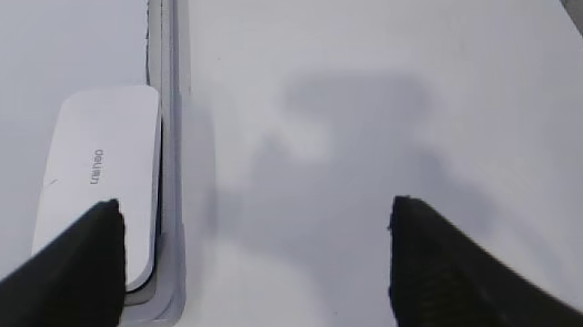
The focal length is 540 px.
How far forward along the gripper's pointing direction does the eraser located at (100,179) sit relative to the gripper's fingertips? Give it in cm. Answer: 15.5 cm
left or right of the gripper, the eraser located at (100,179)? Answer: left
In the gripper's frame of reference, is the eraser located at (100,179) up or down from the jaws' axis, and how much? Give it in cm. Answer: down: 7.6 cm
